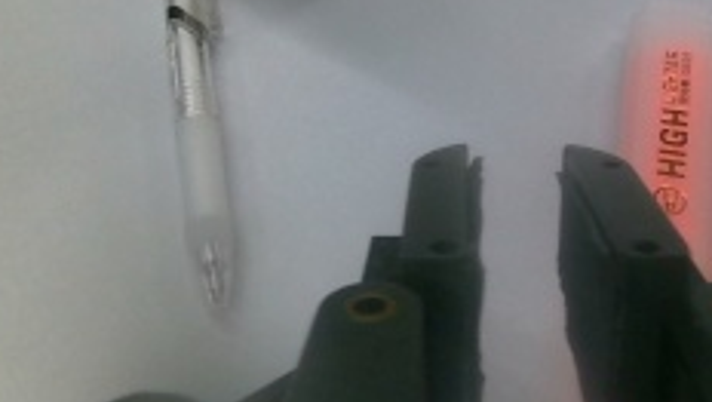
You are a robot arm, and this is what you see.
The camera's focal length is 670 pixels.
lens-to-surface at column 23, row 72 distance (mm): 219
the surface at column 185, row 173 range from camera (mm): 180
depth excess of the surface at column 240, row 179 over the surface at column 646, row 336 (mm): 111
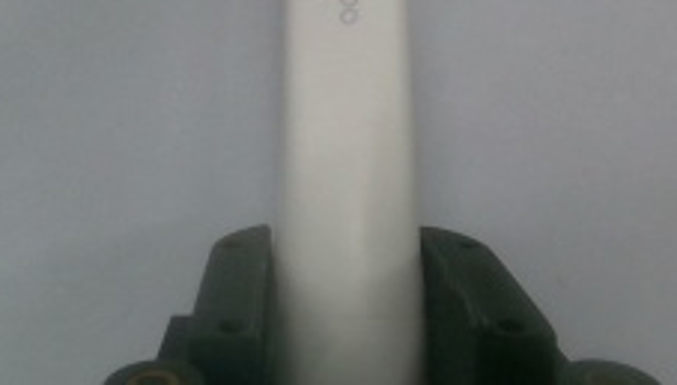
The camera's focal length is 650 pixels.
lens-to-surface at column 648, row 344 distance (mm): 120
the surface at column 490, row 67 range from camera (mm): 128
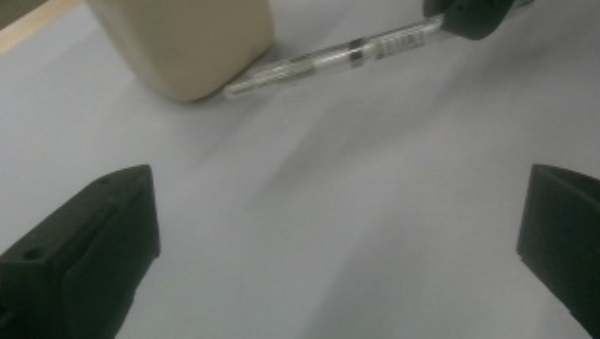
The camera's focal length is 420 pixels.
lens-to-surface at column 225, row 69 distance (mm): 235
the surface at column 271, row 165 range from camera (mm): 206
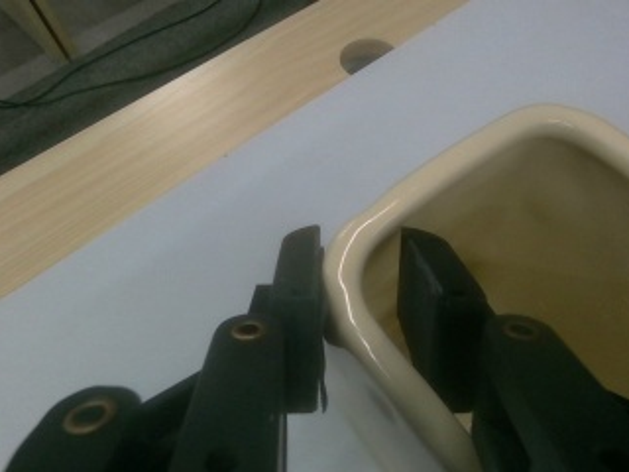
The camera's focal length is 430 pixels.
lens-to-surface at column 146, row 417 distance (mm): 63
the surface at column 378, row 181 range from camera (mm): 264
